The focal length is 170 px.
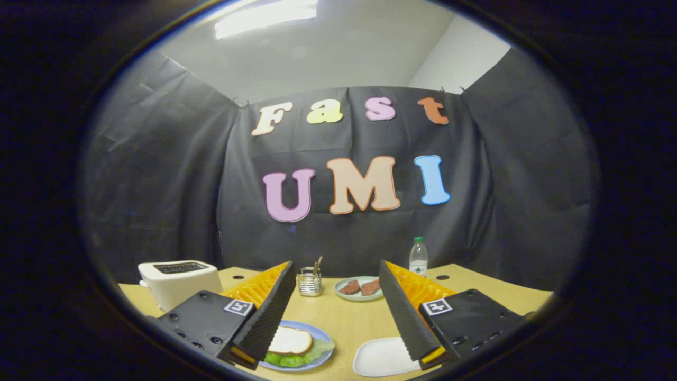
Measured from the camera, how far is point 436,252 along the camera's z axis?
76.5 cm

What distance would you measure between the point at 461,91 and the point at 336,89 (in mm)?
1029

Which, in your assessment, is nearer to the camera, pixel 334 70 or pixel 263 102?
pixel 263 102

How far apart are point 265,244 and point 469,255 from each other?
3.783 feet

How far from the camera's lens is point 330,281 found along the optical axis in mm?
639

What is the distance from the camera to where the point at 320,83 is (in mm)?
1399

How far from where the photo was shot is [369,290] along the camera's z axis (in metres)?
0.489

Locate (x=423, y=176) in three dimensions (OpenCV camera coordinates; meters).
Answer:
(0.436, -0.130, 0.872)

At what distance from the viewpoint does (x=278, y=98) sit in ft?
3.512

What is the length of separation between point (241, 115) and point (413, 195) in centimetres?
137.5

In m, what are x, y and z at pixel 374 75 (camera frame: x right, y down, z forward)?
(0.324, -1.473, 1.370)

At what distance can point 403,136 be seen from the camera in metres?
0.926

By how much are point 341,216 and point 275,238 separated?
37.6 cm

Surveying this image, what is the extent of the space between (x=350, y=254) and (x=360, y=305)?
16.01 inches

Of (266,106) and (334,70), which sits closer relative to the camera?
(266,106)

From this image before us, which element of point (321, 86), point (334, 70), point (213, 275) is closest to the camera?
point (213, 275)

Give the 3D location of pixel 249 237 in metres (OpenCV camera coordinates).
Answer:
(-0.519, 0.258, 0.842)

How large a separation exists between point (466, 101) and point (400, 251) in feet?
4.481

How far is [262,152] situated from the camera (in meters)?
0.965

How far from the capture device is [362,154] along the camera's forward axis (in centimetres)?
91.8

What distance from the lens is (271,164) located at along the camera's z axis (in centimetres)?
94.5

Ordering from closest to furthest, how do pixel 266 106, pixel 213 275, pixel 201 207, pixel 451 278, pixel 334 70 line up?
pixel 213 275 < pixel 451 278 < pixel 201 207 < pixel 266 106 < pixel 334 70

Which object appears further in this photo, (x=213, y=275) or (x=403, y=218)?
(x=403, y=218)
